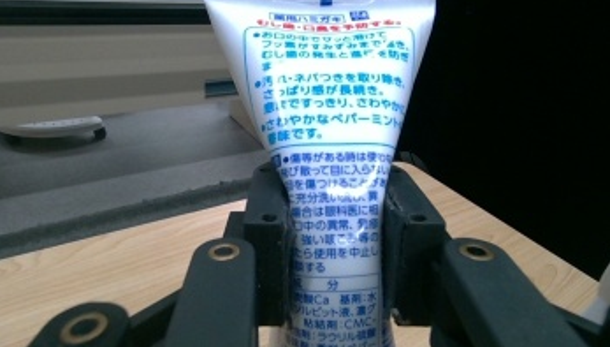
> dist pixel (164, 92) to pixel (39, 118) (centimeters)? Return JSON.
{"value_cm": 36.9}
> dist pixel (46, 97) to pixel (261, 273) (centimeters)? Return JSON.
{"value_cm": 124.4}
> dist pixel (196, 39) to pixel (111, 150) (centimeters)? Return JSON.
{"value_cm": 63.6}
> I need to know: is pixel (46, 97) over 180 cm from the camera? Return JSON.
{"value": false}
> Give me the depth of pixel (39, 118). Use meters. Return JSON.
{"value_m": 1.071}
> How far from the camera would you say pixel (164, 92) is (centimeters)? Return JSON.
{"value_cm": 123.8}
